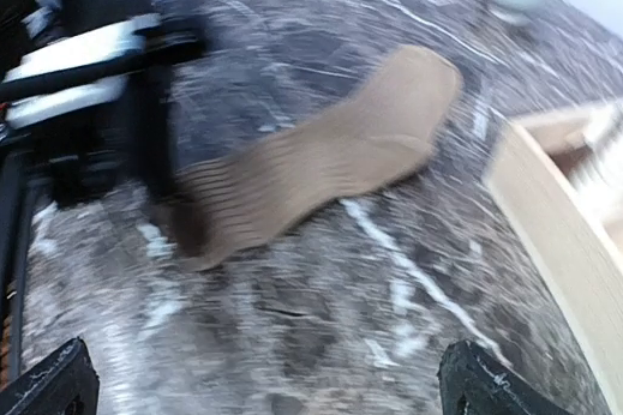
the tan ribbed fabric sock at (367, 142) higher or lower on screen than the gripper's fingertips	higher
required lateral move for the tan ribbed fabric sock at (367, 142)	right
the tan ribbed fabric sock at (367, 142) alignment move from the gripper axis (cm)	right by 7 / down by 2
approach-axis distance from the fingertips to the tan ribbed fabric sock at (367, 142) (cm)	19
